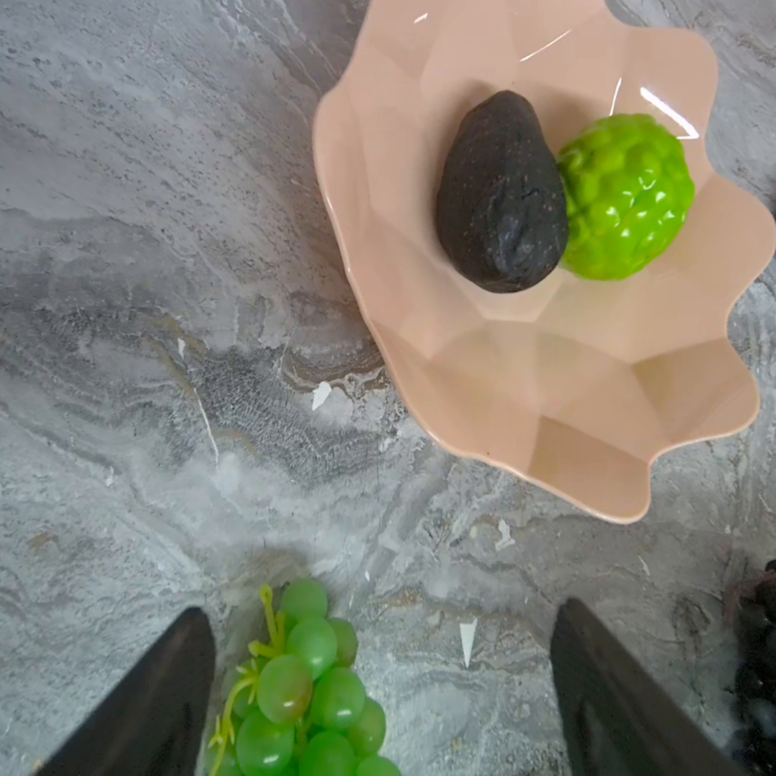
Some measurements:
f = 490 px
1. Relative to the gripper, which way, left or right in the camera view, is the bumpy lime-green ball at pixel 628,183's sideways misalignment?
right
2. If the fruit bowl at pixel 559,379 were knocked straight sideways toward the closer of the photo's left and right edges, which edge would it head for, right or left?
right
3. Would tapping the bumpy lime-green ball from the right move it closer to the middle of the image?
yes
